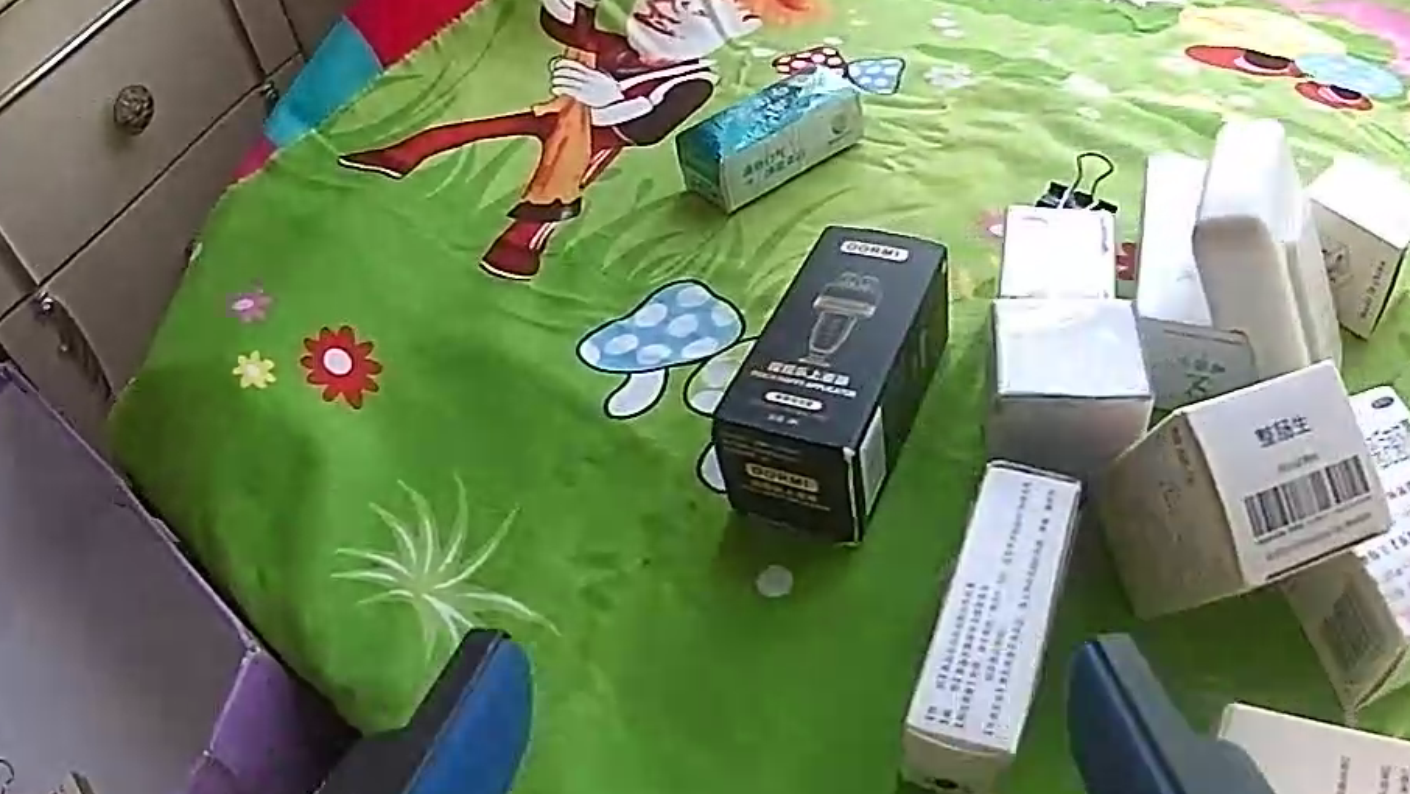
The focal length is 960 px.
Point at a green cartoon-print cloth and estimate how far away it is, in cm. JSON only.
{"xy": [417, 400], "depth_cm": 30.7}
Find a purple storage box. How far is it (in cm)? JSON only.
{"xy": [11, 576], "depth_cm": 39.0}
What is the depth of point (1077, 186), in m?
0.351
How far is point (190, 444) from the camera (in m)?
0.286
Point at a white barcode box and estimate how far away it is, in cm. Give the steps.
Pixel: (1006, 584)
Endpoints: (938, 614), (1045, 648)
Apparent size = sqrt((1045 - 938)^2 + (648 - 614)^2) = 112 px
Real size ≈ 2.4 cm
Distance from the camera = focal length * real size / apparent size = 960 * 2.4 / 112 = 20.6 cm
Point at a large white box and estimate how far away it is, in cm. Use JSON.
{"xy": [1404, 598], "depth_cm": 17.9}
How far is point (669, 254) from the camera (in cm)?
34.9
